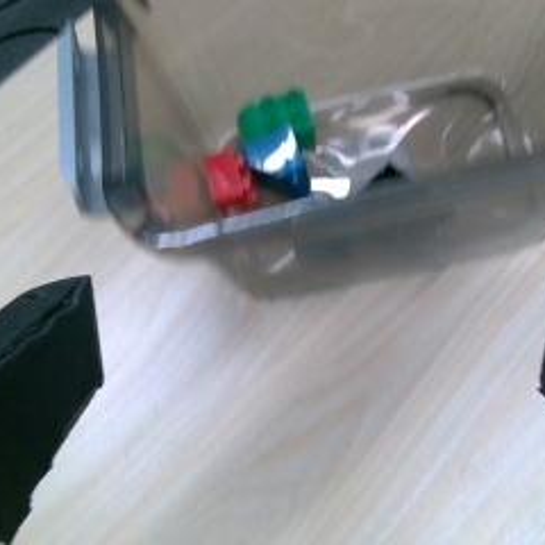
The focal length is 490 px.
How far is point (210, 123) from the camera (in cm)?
31.8
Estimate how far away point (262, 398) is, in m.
0.273
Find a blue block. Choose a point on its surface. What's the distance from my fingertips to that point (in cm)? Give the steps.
Where the fingertips would meet: pixel (320, 305), depth ≈ 11.4 cm
Blue block: pixel (273, 153), depth ≈ 28.8 cm
Forward = object depth - fingertip depth = 28.8 - 11.4 = 17.4 cm
Right of the fingertips ≈ -1.3 cm
Down from the fingertips ≈ -7.7 cm
Straight-line distance = √(forward² + right² + down²) = √(17.4² + (-1.3)² + (-7.7)²) = 19.1 cm
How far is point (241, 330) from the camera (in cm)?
28.8
